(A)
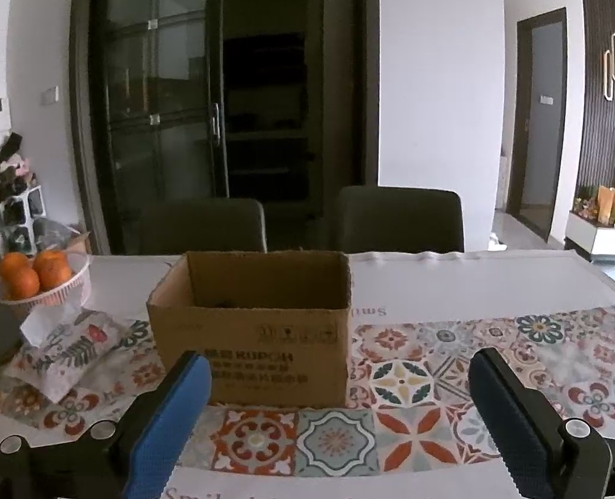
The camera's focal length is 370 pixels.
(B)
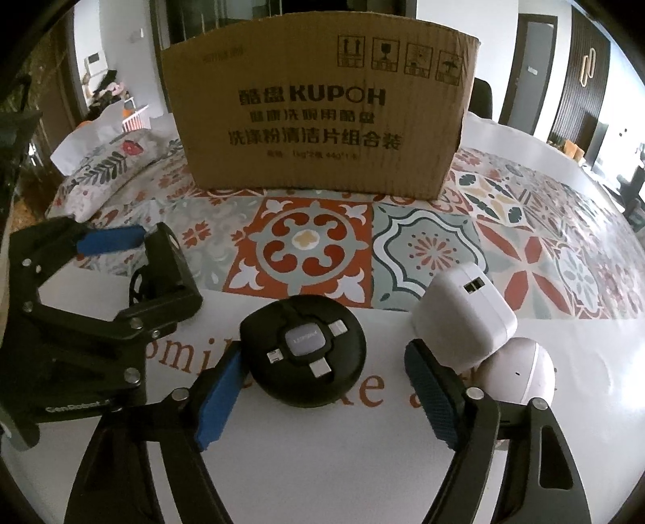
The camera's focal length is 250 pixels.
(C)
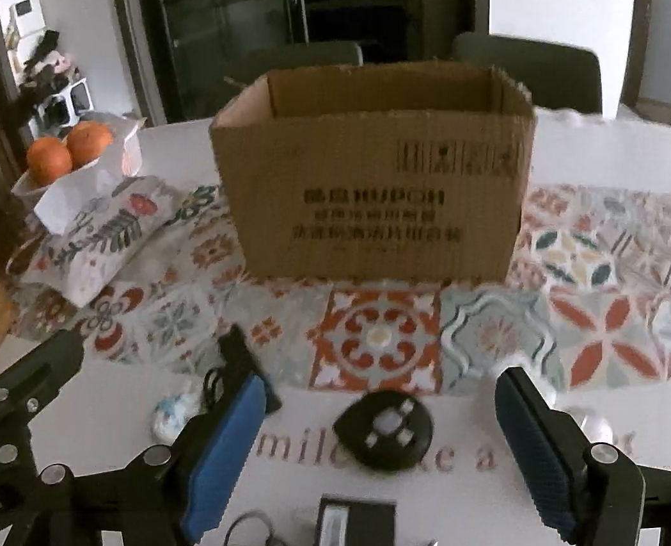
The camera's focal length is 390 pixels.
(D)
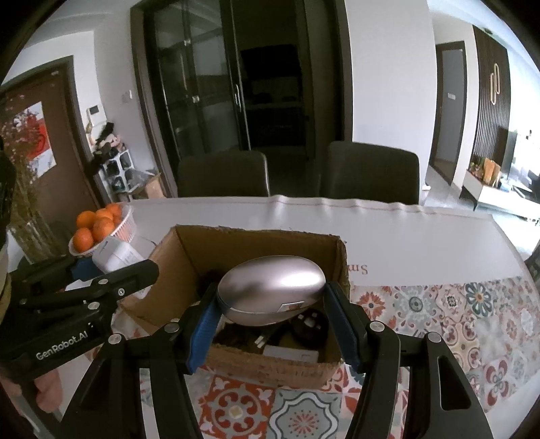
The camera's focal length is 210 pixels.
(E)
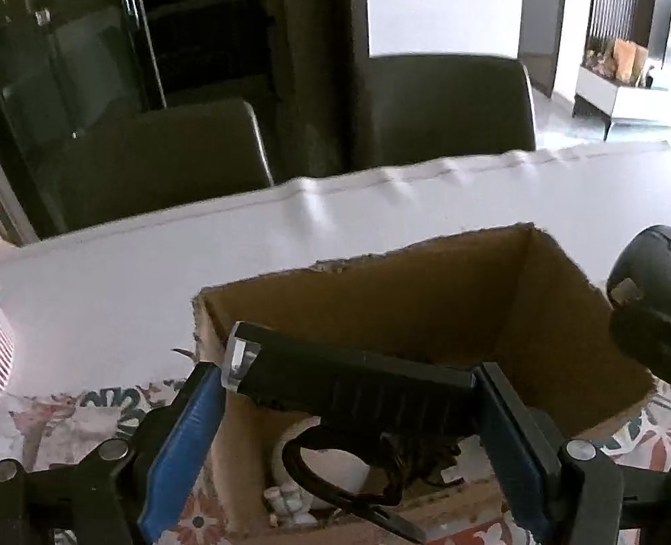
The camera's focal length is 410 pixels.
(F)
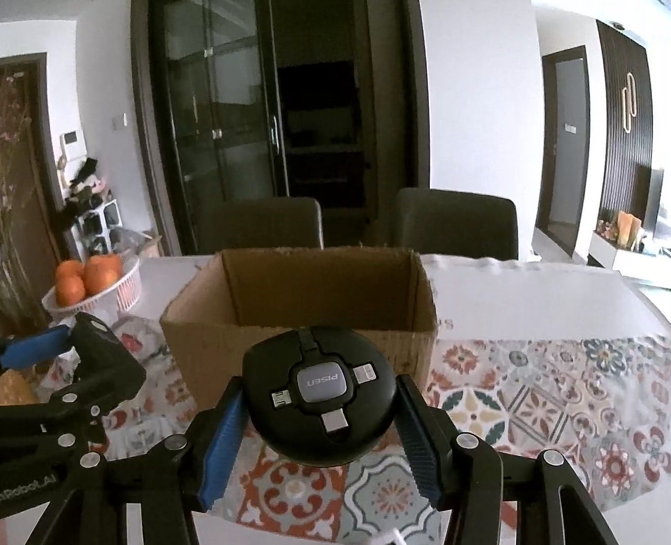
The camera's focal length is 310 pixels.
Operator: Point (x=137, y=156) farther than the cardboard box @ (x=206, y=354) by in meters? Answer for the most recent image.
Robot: 1.242 m
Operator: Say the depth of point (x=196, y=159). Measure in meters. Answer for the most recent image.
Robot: 1.586 m
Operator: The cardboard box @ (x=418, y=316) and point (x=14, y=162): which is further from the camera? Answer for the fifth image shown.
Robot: Point (x=14, y=162)
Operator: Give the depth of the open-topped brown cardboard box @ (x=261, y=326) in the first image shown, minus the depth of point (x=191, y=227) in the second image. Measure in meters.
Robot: 0.196 m
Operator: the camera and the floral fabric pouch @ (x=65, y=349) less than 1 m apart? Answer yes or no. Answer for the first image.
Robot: Yes
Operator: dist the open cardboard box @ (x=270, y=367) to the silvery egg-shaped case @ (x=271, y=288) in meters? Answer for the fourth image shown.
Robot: 0.110 m
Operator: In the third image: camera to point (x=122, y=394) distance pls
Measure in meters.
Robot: 0.283 m
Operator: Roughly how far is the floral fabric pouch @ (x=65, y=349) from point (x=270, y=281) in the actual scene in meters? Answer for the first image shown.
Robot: 0.336 m
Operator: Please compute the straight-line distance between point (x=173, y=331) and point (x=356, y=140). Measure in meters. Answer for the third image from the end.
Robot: 1.385 m
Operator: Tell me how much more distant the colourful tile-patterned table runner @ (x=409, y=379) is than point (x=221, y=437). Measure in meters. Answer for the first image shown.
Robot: 0.078 m
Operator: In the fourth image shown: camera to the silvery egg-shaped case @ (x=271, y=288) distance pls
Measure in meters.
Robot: 0.089 m
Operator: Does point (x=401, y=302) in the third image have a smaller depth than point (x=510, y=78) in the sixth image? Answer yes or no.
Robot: Yes
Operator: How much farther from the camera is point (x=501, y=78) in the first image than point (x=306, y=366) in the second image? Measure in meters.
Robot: 1.291 m
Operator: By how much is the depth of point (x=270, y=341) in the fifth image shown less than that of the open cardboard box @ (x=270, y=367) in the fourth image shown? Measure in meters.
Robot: 0.037 m
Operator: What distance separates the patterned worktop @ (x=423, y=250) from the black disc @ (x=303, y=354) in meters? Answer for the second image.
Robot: 0.116 m
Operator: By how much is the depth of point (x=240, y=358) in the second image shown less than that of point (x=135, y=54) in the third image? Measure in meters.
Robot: 1.335 m
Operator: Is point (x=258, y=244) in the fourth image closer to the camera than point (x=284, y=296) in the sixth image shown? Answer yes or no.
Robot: Yes
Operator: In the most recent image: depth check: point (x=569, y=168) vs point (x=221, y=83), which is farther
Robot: Point (x=569, y=168)
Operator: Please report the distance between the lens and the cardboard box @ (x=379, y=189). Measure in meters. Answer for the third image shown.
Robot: 0.273 m
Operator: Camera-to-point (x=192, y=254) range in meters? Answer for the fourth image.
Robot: 0.305 m
